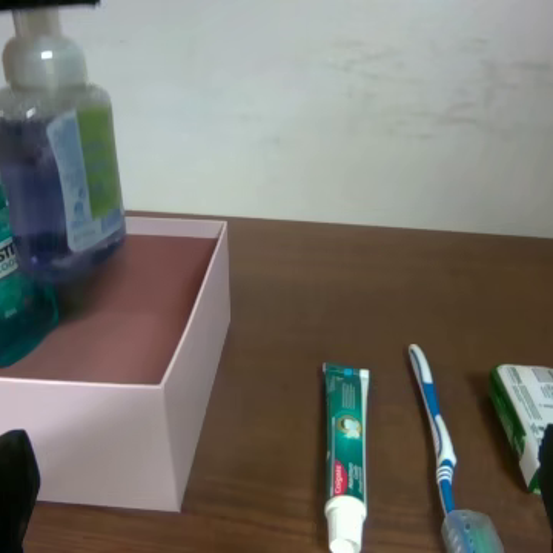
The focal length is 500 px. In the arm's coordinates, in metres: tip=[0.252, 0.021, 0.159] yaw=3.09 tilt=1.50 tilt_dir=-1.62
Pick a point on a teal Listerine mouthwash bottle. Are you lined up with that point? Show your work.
Teal Listerine mouthwash bottle: at (11, 307)
Going straight down, the gripper lands: below the picture
Gap right in the picture ≈ -0.191 m
Gap up in the picture ≈ 0.235 m
Picture right, in the arm's axes = (cos(yaw), sin(yaw)) = (cos(3.09), sin(3.09)) = (-0.999, 0.052)
Picture up, in the arm's axes = (-sin(yaw), cos(yaw)) = (-0.052, -0.999)
Move = gap right · picture right + gap up · picture up = -0.191 · (-0.999, 0.052) + 0.235 · (-0.052, -0.999) = (0.179, -0.245) m
New position = tip + move = (0.252, 0.021) + (0.179, -0.245) = (0.431, -0.224) m
Distance to move = √(0.179² + (-0.245)²) = 0.303 m
Lined up (within 0.02 m)? 0.303 ≥ 0.02, so no
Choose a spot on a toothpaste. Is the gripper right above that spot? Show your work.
Toothpaste: at (346, 381)
Going straight down, the gripper lands: below the picture
Gap right in the picture ≈ 0.051 m
Gap up in the picture ≈ 0.204 m
Picture right, in the arm's axes = (cos(yaw), sin(yaw)) = (cos(3.09), sin(3.09)) = (-0.999, 0.052)
Picture up, in the arm's axes = (-sin(yaw), cos(yaw)) = (-0.052, -0.999)
Move = gap right · picture right + gap up · picture up = 0.051 · (-0.999, 0.052) + 0.204 · (-0.052, -0.999) = (-0.062, -0.201) m
New position = tip + move = (0.252, 0.021) + (-0.062, -0.201) = (0.190, -0.180) m
Distance to move = √((-0.062)² + (-0.201)²) = 0.210 m
Lined up (within 0.02 m)? 0.210 ≥ 0.02, so no
